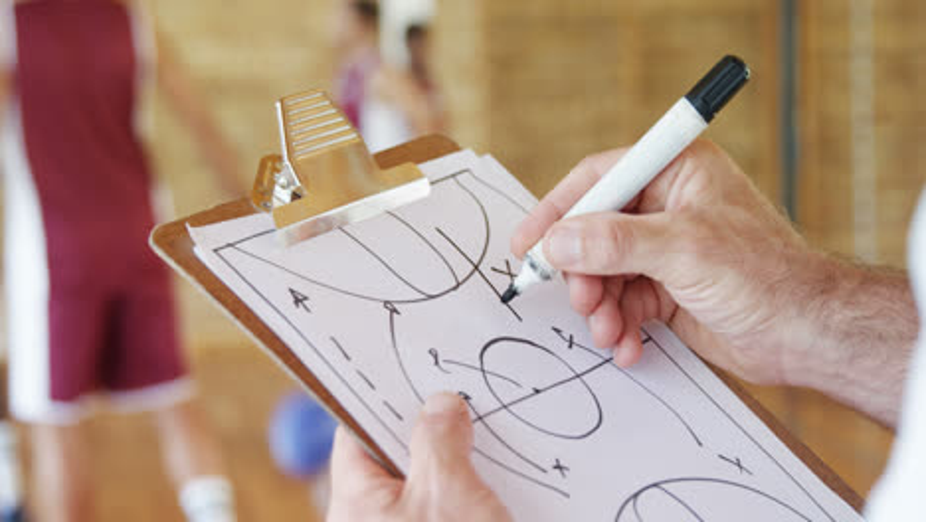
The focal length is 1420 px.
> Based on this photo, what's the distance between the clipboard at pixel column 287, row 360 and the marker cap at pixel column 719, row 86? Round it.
roughly 20 cm
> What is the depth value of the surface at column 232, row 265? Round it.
roughly 56 cm
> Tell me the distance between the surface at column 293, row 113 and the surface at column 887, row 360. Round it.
roughly 28 cm
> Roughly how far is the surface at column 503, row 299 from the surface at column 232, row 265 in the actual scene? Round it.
roughly 12 cm
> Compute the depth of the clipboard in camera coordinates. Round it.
roughly 53 cm
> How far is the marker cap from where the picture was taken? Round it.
roughly 57 cm
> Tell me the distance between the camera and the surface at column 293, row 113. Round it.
roughly 61 cm
